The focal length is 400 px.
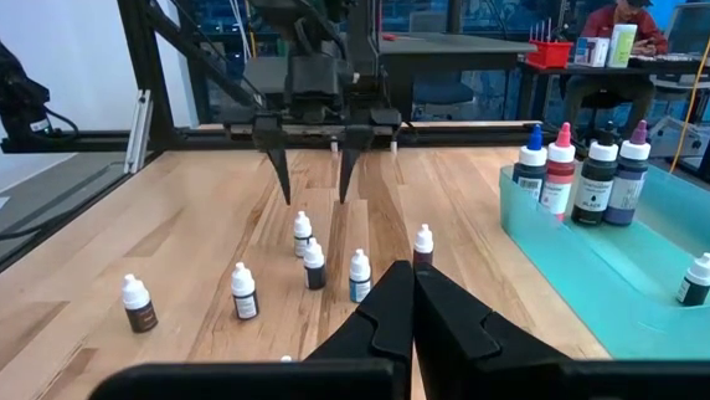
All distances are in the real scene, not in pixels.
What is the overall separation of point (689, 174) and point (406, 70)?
9.723 feet

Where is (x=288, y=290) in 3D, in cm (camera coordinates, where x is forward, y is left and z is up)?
(36.9, 6.0, -8.3)

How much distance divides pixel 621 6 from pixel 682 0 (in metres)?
0.98

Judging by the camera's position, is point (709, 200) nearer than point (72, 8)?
Yes

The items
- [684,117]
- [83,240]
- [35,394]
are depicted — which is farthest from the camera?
[684,117]

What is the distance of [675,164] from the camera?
2.97 metres

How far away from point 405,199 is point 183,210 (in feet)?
0.95

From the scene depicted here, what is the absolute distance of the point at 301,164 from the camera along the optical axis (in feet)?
2.21

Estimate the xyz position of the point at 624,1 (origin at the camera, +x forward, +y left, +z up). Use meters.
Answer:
(2.204, -1.534, 1.124)

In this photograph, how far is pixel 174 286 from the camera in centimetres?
38.0

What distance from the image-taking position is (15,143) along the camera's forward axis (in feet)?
2.47

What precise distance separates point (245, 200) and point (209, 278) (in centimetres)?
17.8

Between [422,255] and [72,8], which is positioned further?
[72,8]

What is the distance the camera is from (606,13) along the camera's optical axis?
2272mm

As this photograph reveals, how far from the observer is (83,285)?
0.38m

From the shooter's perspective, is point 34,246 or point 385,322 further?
point 34,246

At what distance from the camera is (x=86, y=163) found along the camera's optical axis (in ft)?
2.49

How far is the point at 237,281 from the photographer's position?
32.5 centimetres

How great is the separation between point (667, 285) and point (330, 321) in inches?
12.27

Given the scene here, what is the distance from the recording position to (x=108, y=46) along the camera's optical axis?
8.987 feet

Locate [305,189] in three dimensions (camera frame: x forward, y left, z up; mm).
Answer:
(581, 69, 15)

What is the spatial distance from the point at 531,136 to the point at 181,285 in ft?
1.25

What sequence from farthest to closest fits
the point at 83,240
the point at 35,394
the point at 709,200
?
the point at 83,240
the point at 709,200
the point at 35,394
